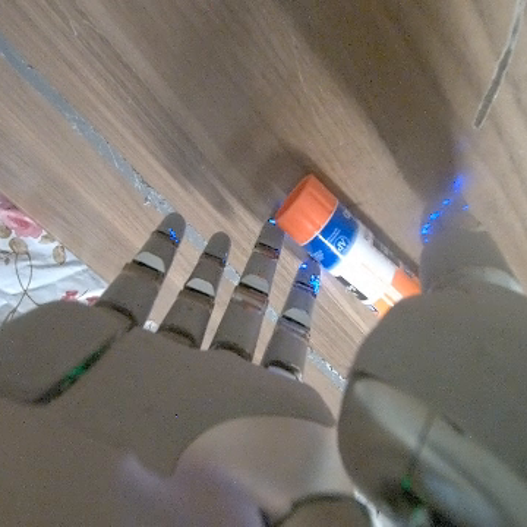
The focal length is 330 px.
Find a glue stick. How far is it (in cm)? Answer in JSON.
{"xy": [315, 218], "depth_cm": 14.5}
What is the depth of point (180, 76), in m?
0.150
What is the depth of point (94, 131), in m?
0.211
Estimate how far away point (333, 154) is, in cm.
14.2
